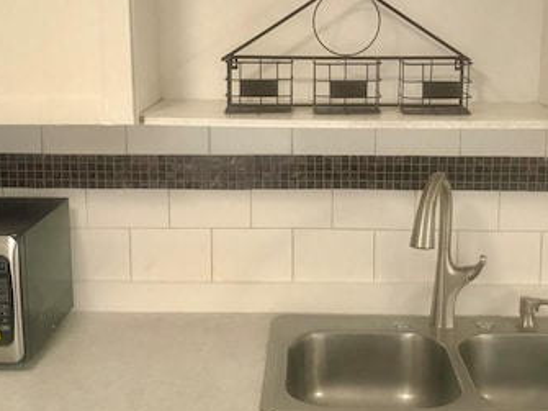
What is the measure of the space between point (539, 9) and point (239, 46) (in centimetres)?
71

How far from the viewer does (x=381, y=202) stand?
1.96 meters

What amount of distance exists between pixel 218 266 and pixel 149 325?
0.72 ft

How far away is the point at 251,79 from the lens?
1.87m

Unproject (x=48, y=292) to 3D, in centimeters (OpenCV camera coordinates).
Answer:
(-50, 19, 180)

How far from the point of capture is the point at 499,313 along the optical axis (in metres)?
1.99

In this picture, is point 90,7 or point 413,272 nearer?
point 90,7

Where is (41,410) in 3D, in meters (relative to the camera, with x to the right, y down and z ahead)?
(-0.44, 0.38, 1.54)

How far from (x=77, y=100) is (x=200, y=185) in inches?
17.7

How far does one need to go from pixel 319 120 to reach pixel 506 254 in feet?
2.14

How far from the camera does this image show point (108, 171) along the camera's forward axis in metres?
1.98

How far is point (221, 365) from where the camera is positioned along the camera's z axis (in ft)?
5.63

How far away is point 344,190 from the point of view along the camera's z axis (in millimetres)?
1961

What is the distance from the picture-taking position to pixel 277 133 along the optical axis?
1.94 m

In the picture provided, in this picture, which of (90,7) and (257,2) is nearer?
(90,7)

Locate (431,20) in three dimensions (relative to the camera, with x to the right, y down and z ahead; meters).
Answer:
(0.37, -0.44, 1.87)

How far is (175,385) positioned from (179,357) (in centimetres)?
13

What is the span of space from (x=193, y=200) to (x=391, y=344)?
591 mm

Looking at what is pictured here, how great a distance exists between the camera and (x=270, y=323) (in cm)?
194

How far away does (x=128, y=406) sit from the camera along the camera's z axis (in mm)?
1546
